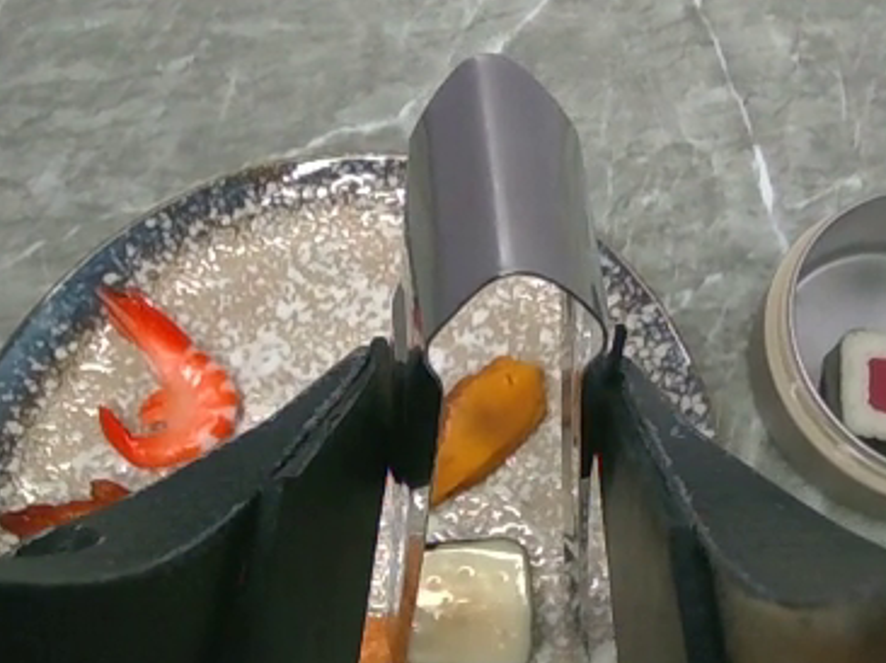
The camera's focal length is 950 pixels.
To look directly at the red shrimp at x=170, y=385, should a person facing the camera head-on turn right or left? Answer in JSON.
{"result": "right"}

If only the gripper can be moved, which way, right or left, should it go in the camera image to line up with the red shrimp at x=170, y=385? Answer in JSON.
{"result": "left"}

